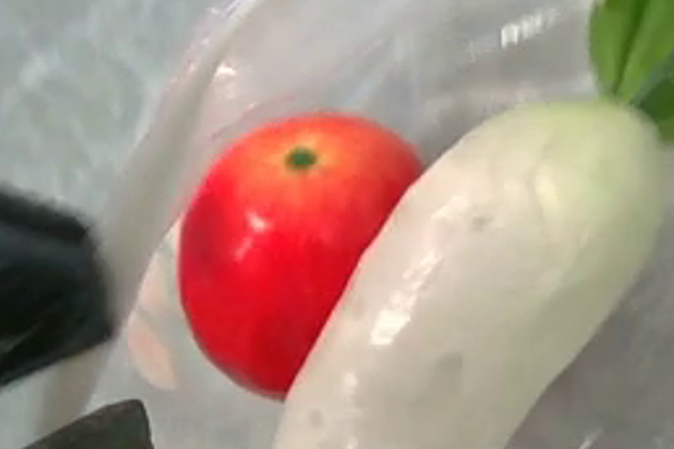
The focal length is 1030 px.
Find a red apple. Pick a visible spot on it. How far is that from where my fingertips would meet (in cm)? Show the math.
Where the fingertips would meet: at (403, 432), depth ≈ 14.9 cm
Red apple: at (296, 199), depth ≈ 26.8 cm
Ahead = object depth - fingertip depth = 26.8 - 14.9 = 11.9 cm
Right of the fingertips ≈ -3.2 cm
Down from the fingertips ≈ -4.6 cm
Straight-line distance = √(ahead² + right² + down²) = √(11.9² + (-3.2)² + (-4.6)²) = 13.2 cm
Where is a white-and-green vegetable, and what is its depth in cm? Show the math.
Position in the image: (510, 251)
Opposite edges: (417, 183), (603, 317)
Size in pixels = √((603 - 417)² + (317 - 183)²) = 229 px
Real size ≈ 5.0 cm
Depth = focal length × real size / size in pixels = 1030 × 5.0 / 229 = 22.5 cm
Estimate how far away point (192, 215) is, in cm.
28.7
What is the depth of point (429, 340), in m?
0.22
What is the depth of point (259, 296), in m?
0.27
